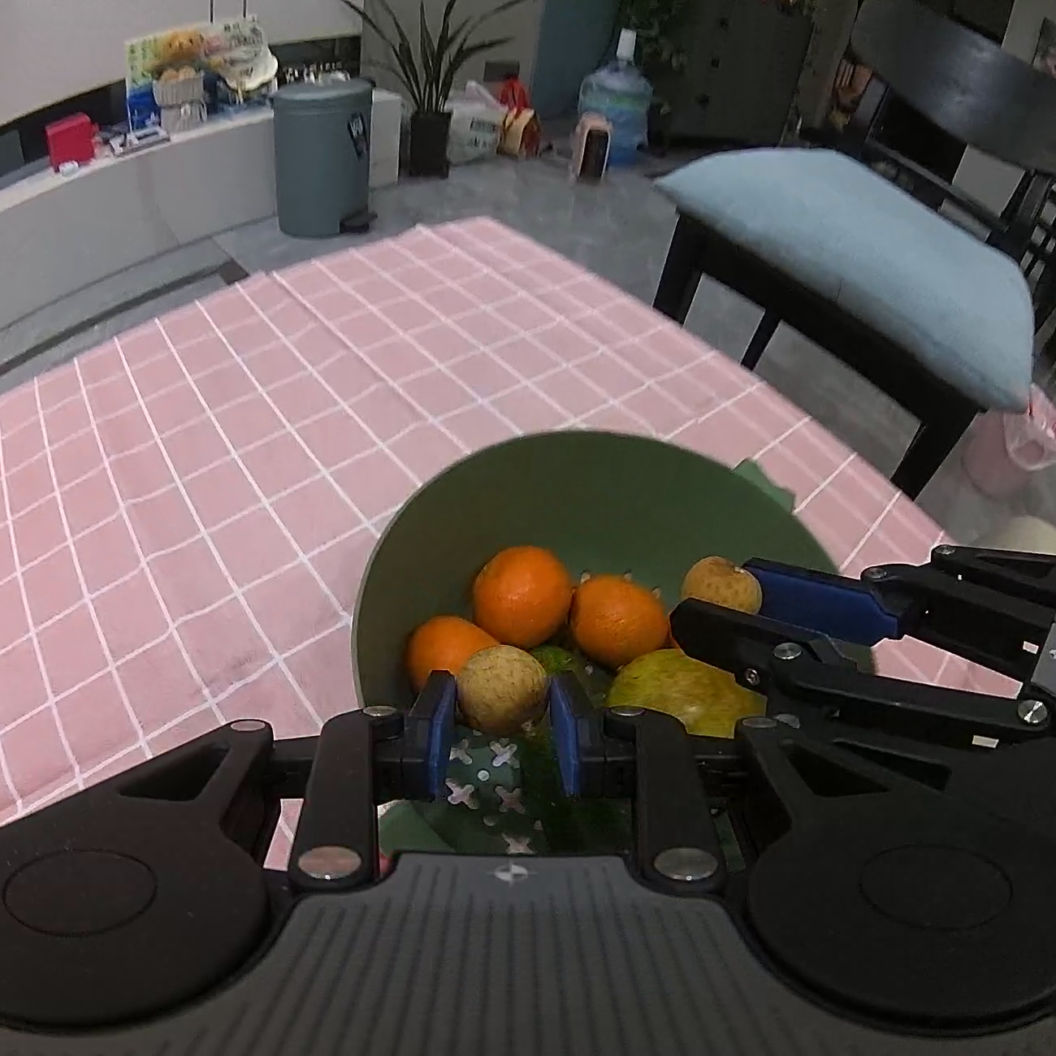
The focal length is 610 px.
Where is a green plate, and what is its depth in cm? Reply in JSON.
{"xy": [644, 508], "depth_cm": 27.1}
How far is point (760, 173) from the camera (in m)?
0.53
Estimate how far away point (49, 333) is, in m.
1.04
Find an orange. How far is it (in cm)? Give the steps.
Pixel: (522, 591)
Opposite edges: (485, 566), (561, 624)
Apparent size = √((561 − 485)² + (624 − 566)²) = 96 px
Actual size ≈ 4.0 cm
Distance = focal length × actual size / apparent size = 610 × 4.0 / 96 = 25.4 cm
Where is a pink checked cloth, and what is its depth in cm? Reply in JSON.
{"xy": [116, 562], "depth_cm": 27.2}
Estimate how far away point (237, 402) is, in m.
0.35
